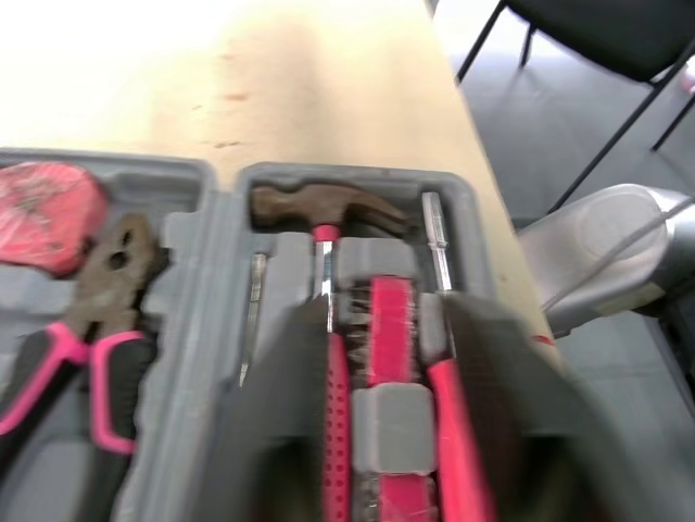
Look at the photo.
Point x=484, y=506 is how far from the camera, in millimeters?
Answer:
Approximately 72 mm
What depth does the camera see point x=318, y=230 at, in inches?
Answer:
Approximately 7.5 in
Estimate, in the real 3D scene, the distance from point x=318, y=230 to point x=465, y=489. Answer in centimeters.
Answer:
Approximately 11.4 cm
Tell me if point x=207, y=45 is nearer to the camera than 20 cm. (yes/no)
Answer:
No
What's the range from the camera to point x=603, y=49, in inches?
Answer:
Approximately 31.6 in
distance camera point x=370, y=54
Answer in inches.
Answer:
Approximately 11.5 in
